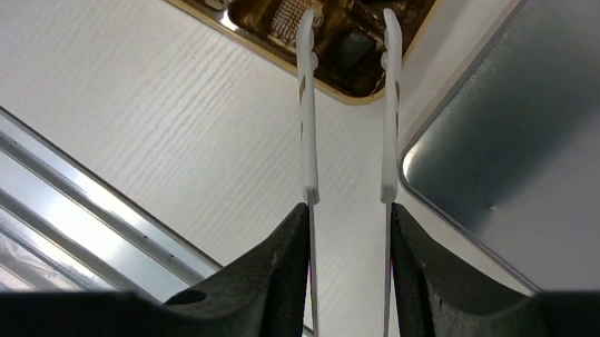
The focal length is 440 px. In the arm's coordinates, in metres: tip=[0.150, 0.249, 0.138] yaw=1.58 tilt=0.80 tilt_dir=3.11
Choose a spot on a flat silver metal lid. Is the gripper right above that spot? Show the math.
Flat silver metal lid: pixel (534, 139)
Spot straight below the gripper: (342, 169)
Gap right in the picture ≈ 0.126 m
Gap up in the picture ≈ 0.018 m
Picture right, in the arm's axes = (cos(yaw), sin(yaw)) = (cos(1.58), sin(1.58)) = (-0.009, 1.000)
Picture up, in the arm's axes = (-sin(yaw), cos(yaw)) = (-1.000, -0.009)
Move = gap right · picture right + gap up · picture up = 0.126 · (-0.009, 1.000) + 0.018 · (-1.000, -0.009) = (-0.019, 0.126) m
New position = tip + move = (0.150, 0.249) + (-0.019, 0.126) = (0.131, 0.375) m
Distance to move = √((-0.019)² + 0.126²) = 0.127 m
Lined up (within 0.02 m)? 0.127 ≥ 0.02, so no
